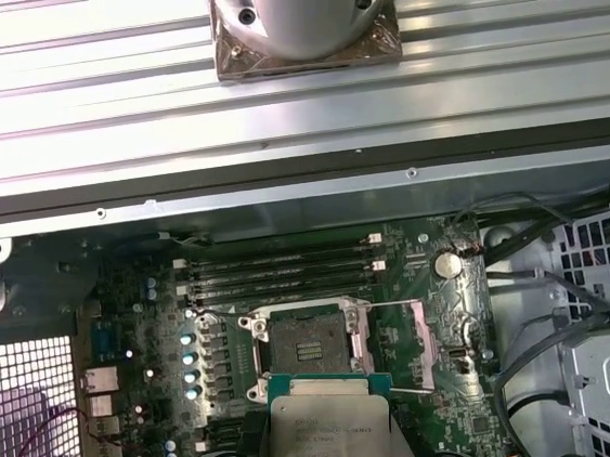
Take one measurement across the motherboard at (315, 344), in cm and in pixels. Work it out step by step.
Physical size ≈ 30.5 cm
Edges: (91, 344), (495, 345)
Size in the image = √((495 − 91)² + (345 − 344)²) = 404 px
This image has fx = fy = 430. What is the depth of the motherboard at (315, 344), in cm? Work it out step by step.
Distance = focal length × physical size / size in the image = 430 × 30.5 / 404 = 32.5 cm
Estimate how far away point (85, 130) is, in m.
0.37
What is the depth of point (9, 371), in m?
0.24
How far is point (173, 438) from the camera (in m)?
0.32
